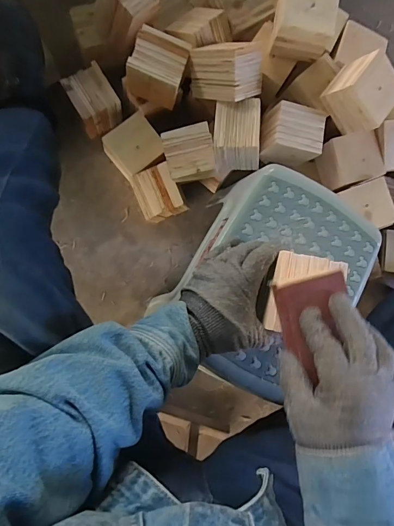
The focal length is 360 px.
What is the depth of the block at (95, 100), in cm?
74.1
